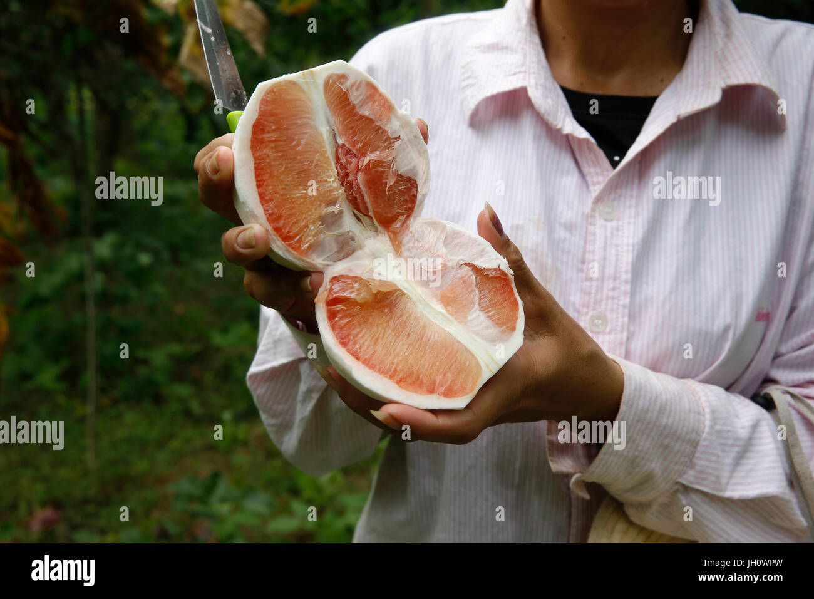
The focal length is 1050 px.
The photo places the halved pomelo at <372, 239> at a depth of 74.1 centimetres.
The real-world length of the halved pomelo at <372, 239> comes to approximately 25.5 centimetres.
